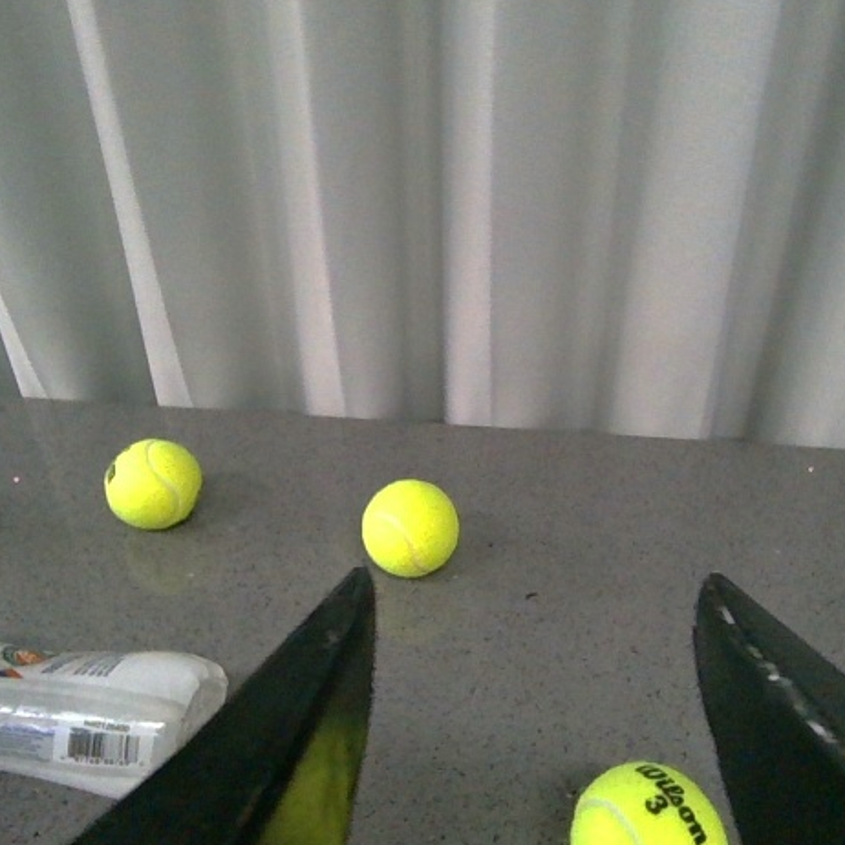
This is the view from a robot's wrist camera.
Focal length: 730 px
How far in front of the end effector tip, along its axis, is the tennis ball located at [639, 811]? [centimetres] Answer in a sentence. For the fingertips to be even with the tennis ball located at [639, 811], the arm must advance 11.1cm.
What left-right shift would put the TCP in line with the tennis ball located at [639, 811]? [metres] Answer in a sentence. The left-right offset of the tennis ball located at [639, 811] with respect to the end effector is 0.067m to the right.
